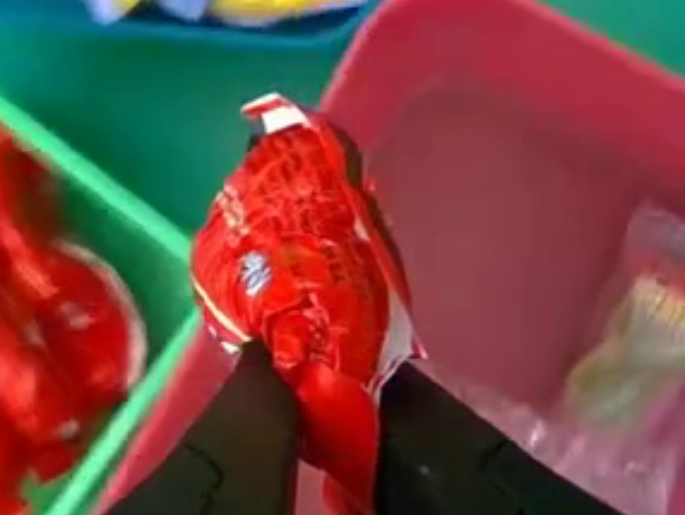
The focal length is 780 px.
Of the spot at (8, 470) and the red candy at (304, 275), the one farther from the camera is the spot at (8, 470).
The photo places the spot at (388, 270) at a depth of 97 millimetres.
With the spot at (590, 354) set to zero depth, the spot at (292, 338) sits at -119 millimetres.
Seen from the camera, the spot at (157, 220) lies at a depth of 170 millimetres.
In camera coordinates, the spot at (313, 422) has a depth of 86 millimetres.
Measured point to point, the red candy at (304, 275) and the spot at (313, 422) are 18 millimetres apart.
